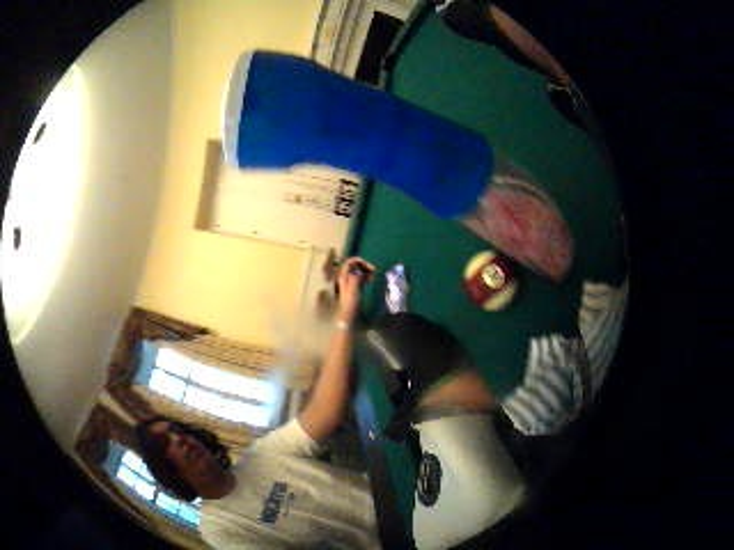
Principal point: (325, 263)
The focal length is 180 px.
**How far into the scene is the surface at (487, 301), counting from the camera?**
12 cm

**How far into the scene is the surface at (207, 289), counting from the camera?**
250 cm

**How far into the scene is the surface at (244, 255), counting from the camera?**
257 cm

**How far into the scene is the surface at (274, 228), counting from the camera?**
264 cm

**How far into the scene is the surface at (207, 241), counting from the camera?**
249 cm

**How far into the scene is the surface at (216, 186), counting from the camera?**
254 cm

